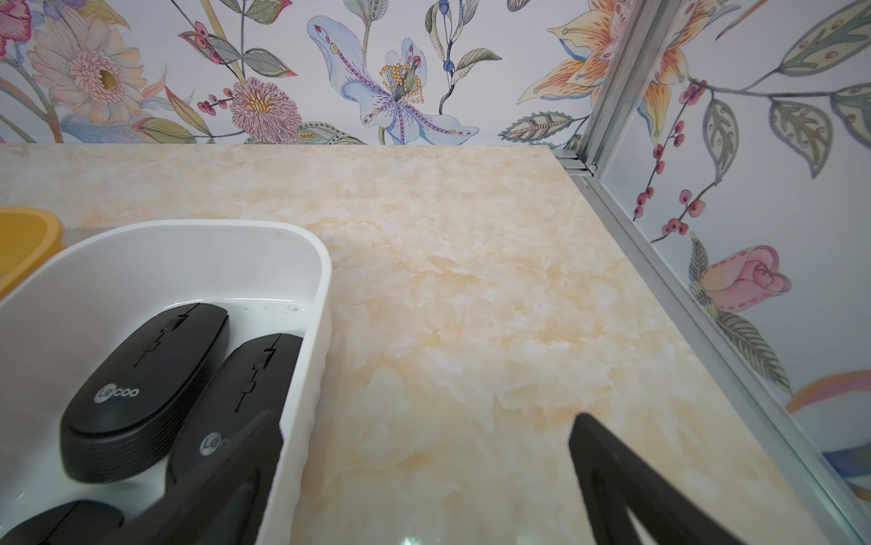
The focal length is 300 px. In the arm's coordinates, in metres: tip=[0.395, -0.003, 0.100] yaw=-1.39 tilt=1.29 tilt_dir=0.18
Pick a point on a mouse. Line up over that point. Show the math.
Mouse: at (125, 413)
Going straight down, the gripper lands at: (422, 508)
Gap right in the picture ≈ -0.148 m
Gap up in the picture ≈ 0.026 m
Picture right, in the arm's axes = (cos(yaw), sin(yaw)) = (cos(-1.39), sin(-1.39)) = (0.180, -0.984)
Picture up, in the arm's axes = (-sin(yaw), cos(yaw)) = (0.984, 0.180)
Move = gap right * picture right + gap up * picture up = -0.148 * (0.180, -0.984) + 0.026 * (0.984, 0.180) = (-0.001, 0.150) m
New position = tip + move = (0.395, -0.003) + (-0.001, 0.150) = (0.394, 0.147) m
Length of the move = sqrt((-0.001)^2 + 0.150^2) = 0.150 m
Lined up to begin with (within 0.02 m)? 0.150 >= 0.02, so no
